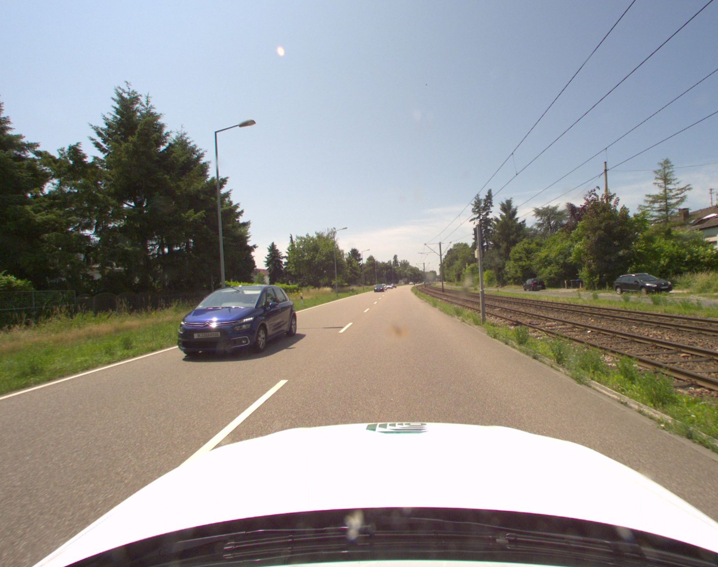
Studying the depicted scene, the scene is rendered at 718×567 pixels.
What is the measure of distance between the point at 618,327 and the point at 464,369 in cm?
719

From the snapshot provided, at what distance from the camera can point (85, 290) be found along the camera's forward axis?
23.5 m

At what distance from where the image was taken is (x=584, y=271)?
32.6 meters

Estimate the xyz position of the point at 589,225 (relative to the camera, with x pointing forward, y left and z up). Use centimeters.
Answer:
(3091, -2044, 507)

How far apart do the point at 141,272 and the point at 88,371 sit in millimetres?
20195

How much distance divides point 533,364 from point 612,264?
29795 millimetres

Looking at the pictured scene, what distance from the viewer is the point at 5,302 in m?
18.0

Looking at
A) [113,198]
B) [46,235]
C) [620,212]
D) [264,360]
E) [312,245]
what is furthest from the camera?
[312,245]

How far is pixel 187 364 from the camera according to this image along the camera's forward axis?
7.93m

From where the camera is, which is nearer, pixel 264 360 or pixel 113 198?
pixel 264 360

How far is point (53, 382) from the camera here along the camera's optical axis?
6926 millimetres

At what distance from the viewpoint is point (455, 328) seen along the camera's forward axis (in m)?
12.2

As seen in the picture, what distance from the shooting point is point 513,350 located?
7866 millimetres

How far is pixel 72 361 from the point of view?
28.0ft

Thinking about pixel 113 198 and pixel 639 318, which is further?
pixel 113 198

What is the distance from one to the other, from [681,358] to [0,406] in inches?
426

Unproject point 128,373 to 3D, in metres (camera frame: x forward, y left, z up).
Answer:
(7.40, 4.28, -1.66)

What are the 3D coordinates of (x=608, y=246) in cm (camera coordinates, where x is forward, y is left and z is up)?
(2999, -2158, 309)

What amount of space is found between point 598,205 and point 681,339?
28531 mm

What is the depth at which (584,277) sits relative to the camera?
106ft

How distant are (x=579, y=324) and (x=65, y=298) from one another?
79.7 feet

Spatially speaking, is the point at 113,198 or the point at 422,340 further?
the point at 113,198

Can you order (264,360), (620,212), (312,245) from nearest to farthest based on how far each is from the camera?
(264,360)
(620,212)
(312,245)
